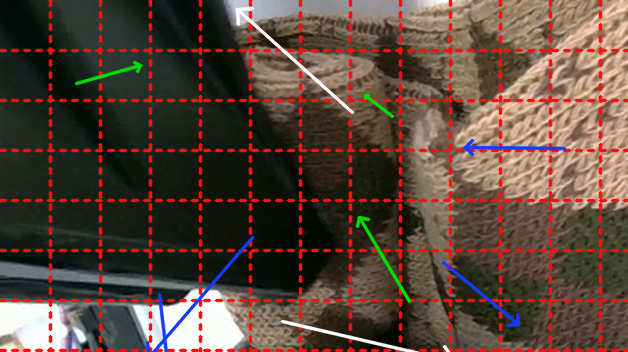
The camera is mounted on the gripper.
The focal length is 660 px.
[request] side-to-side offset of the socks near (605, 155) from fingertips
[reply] 1.3 inches to the right, approximately.
